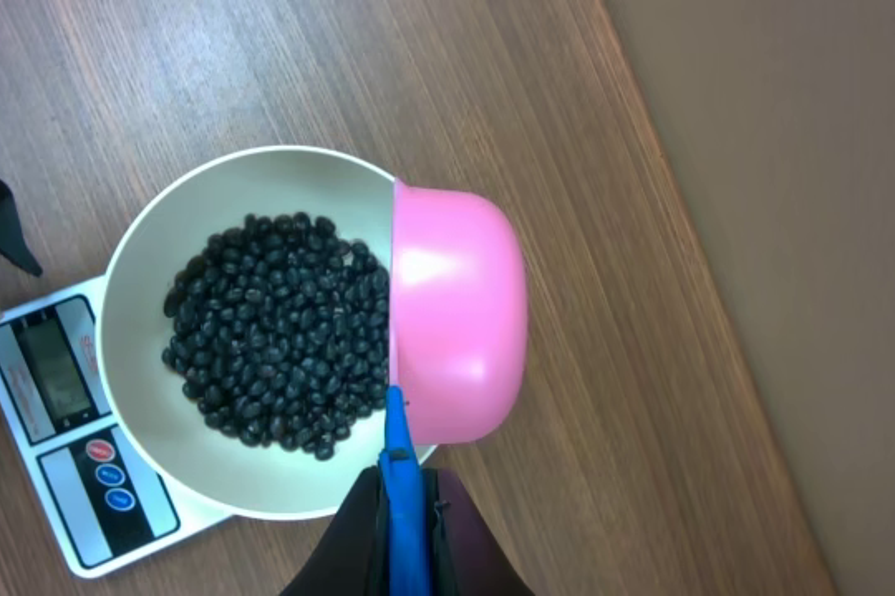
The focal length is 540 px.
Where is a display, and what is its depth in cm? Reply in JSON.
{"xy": [57, 378], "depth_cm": 28.8}
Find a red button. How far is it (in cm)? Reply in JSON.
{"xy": [96, 447], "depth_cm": 28.9}
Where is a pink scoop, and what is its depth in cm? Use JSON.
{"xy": [476, 353], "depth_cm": 13.2}
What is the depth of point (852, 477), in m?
0.38
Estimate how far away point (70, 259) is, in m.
0.31
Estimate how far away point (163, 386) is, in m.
0.26
